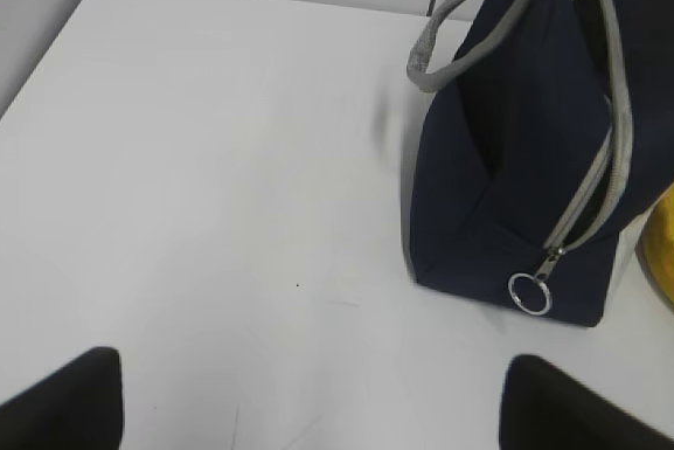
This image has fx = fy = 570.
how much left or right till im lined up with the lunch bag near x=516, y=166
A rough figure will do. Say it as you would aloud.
right five inches

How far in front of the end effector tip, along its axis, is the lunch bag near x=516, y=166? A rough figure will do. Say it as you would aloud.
nine inches

